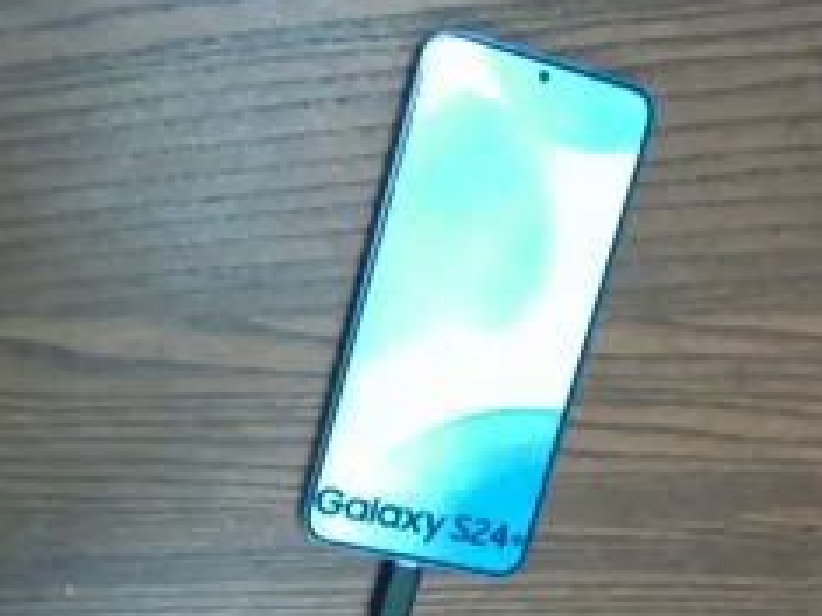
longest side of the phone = 0.16 m.
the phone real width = 0.07 m.
